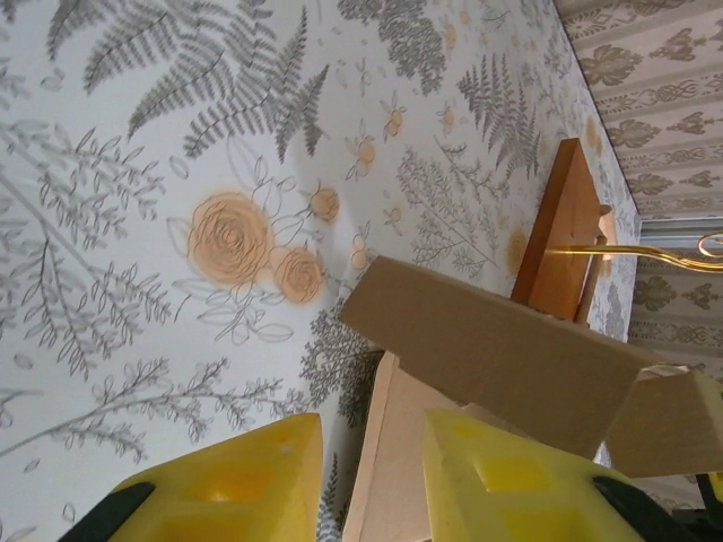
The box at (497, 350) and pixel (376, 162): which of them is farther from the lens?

Pixel (376, 162)

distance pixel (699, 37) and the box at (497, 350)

49.8 cm

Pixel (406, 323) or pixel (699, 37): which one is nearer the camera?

Pixel (406, 323)

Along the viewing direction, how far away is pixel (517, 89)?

39.6 cm

